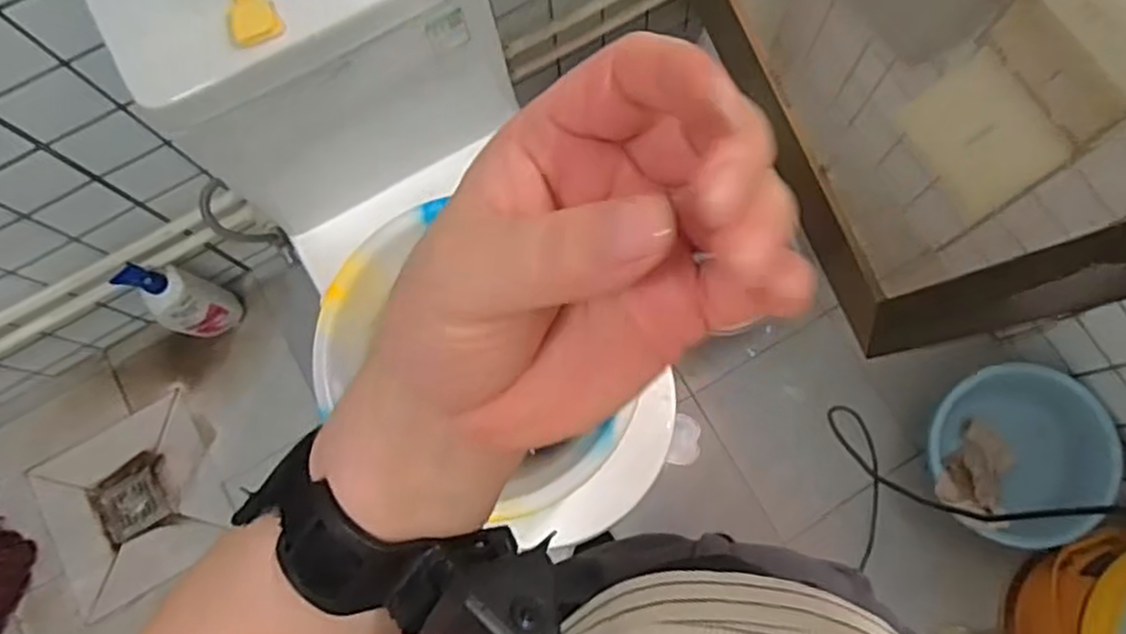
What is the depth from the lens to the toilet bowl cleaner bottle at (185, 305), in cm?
126.2
